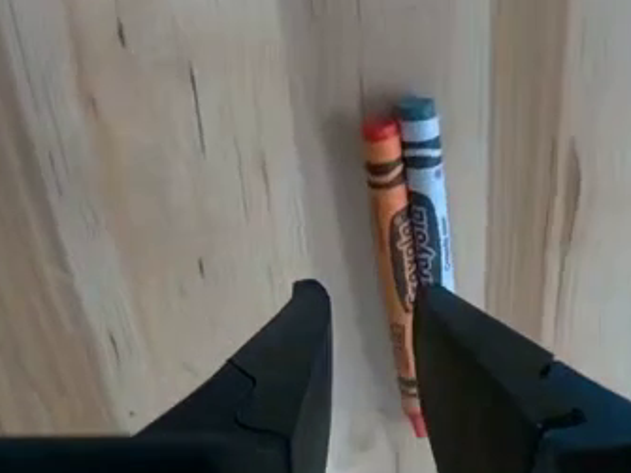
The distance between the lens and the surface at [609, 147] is 14 cm.
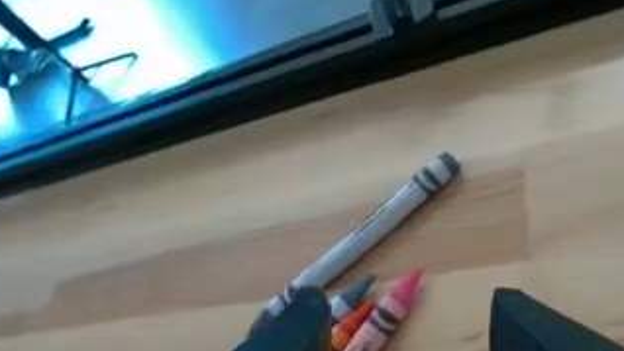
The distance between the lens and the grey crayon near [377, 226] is 22 cm.
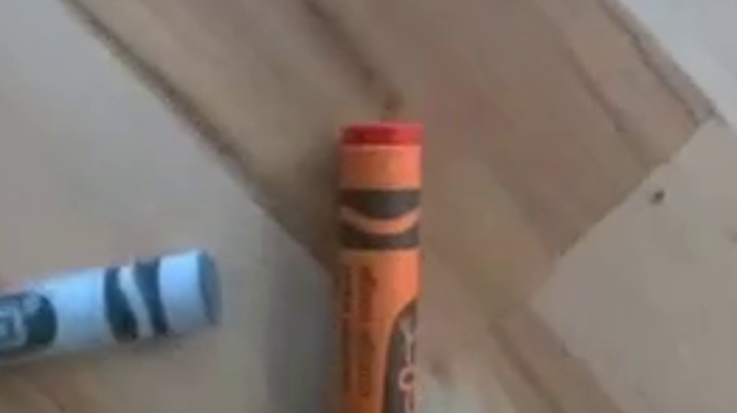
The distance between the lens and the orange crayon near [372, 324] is 10 cm.
